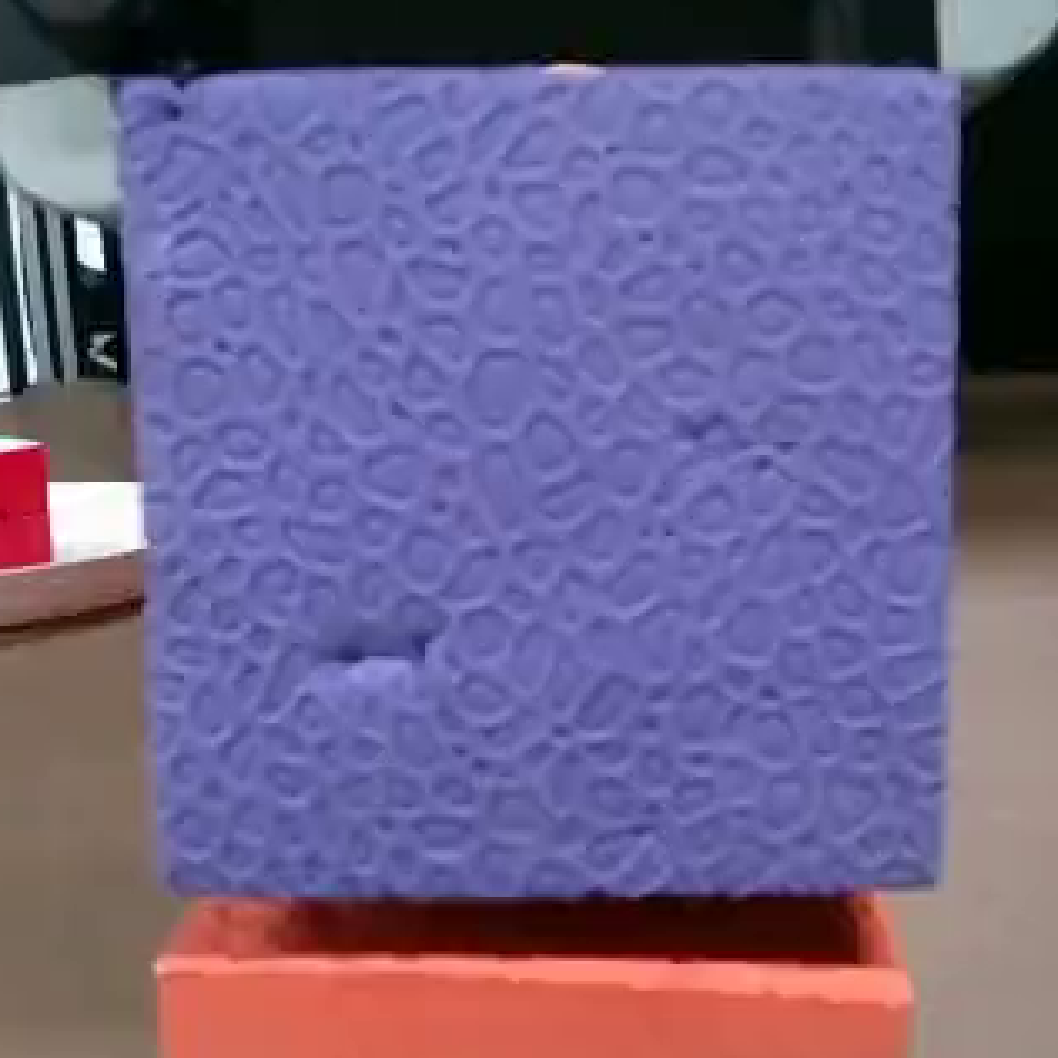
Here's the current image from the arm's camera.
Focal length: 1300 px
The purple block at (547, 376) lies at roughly 3.4 in from the camera.
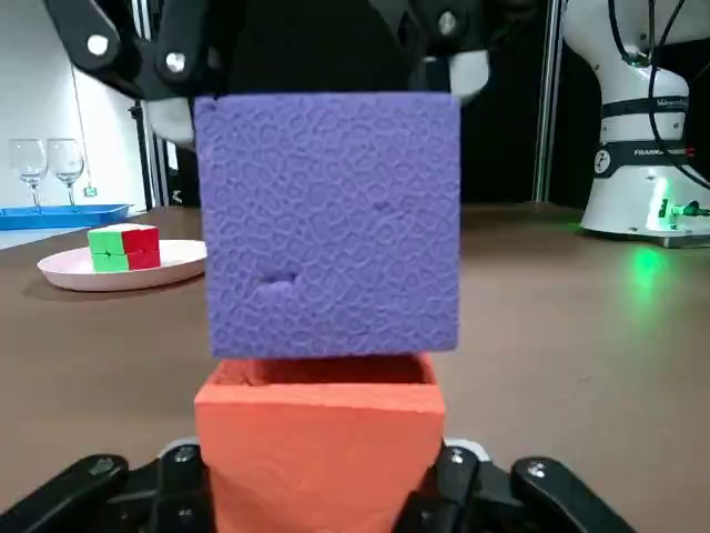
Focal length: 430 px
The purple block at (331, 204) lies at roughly 3.6 in from the camera.
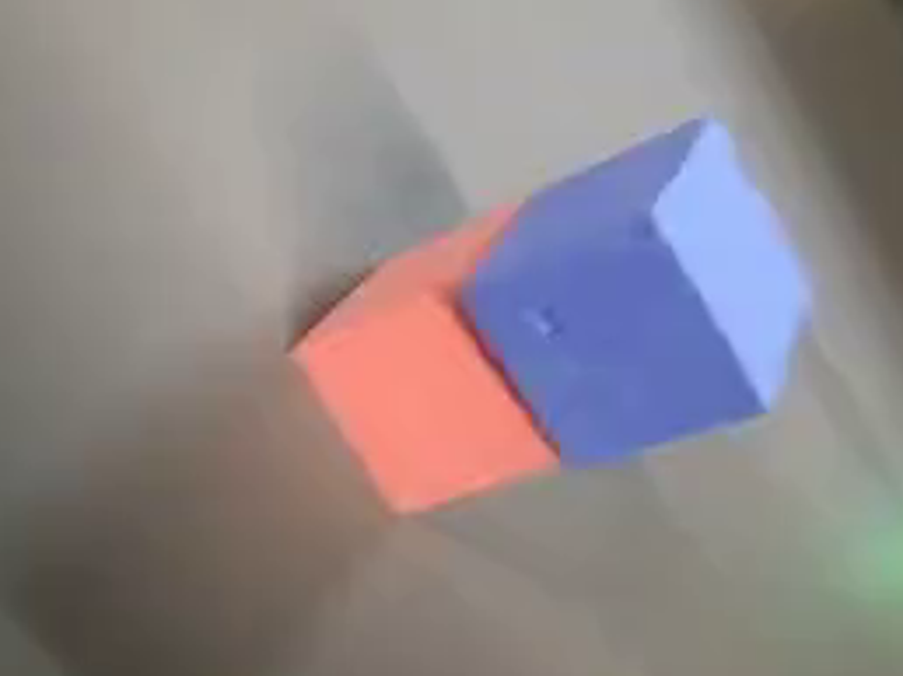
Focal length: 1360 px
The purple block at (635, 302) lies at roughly 13.0 in from the camera.
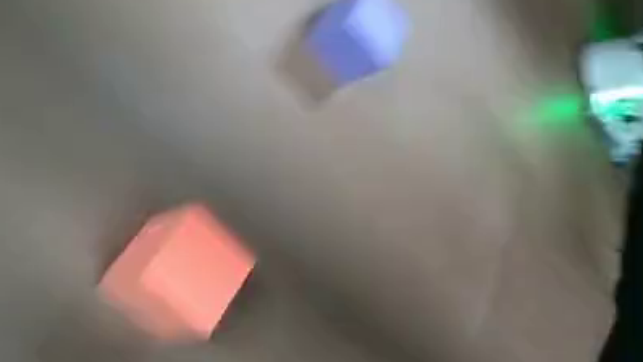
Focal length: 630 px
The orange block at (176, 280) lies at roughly 15.4 in from the camera.
